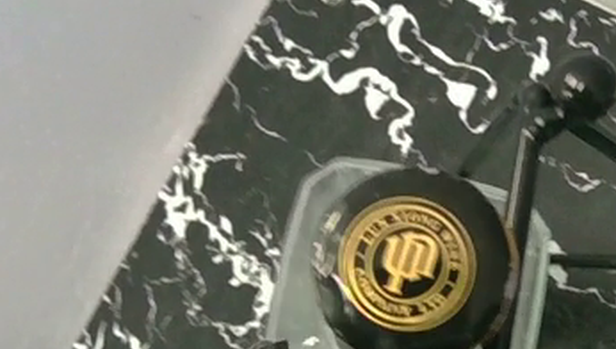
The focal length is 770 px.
How far into the scene is the spot at pixel (358, 244), counting from the camera?
4.3in.

how far is the spot at pixel (280, 38) from the spot at pixel (478, 18) in real life
6.4in.

Range to the spot at pixel (193, 330)?
20.5in.

Camera-wise, the spot at pixel (358, 253) or the spot at pixel (591, 250), which is closer?
The spot at pixel (358, 253).

Quick one: depth of the spot at pixel (478, 18)?
16.4in.

what depth is the spot at pixel (54, 227) at
22.9in.

Looking at this photo, what's the depth of the spot at pixel (280, 38)?
21.2in.

